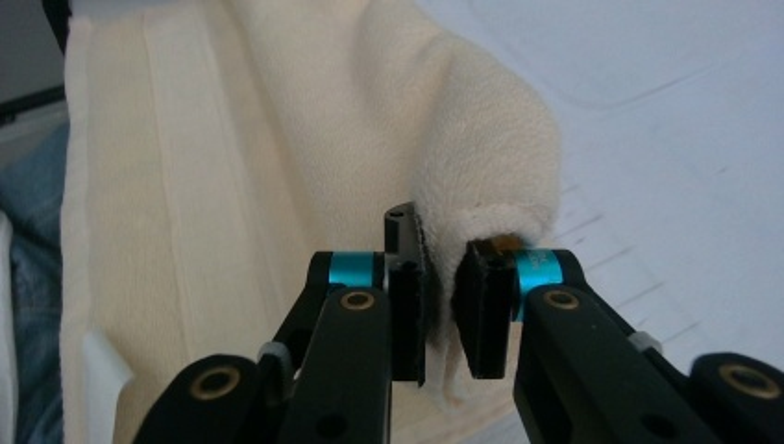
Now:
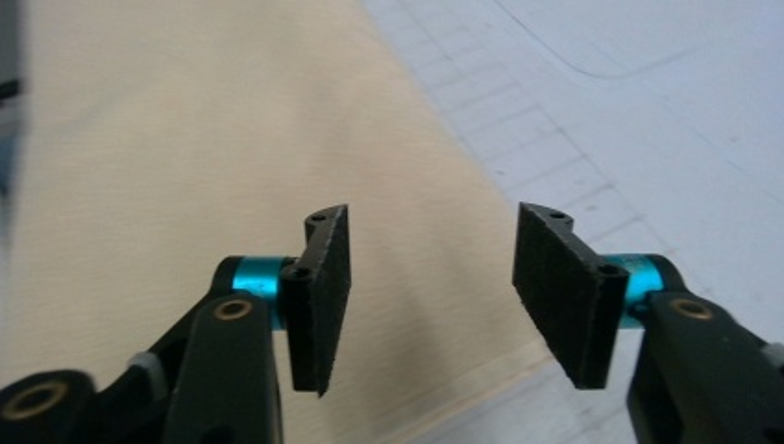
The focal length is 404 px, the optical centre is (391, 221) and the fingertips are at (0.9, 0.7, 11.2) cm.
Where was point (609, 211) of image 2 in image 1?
[597, 244]
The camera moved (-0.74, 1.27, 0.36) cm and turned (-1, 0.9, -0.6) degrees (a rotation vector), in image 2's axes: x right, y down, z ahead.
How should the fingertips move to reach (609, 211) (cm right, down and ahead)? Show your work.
Same point in image 1: (597, 244)
Lens distortion: small
With the camera's turn undone = (597, 244) rotated by (1, -0.9, 0.6) degrees = (589, 239)
Disparity in y = 239 - 211 = 28 px
Pixels from centre = 239 - 221 = 18 px
Depth = (focal length · move down - pixels from centre · move ahead) / disparity = (404 · 1.27 - 18 · 0.36) / 28 = (513.08 - 6.48) / 28 = 506.6 / 28 = 18.1 cm
Right of the camera = (x - centre x) · depth / focal length = (609 - 391) · 18.1 / 404 = 9.8 cm
Down from the camera = (y - centre y) · depth / focal length = (211 - 221) · 18.1 / 404 = -0.4 cm
From the fingertips = (right, down, depth) - fingertips = (9.8, -0.4, 18.1) - (0.9, 0.7, 11.2) = (8.9, -1.1, 6.9) cm
Would closing now pinch that exact spot? no
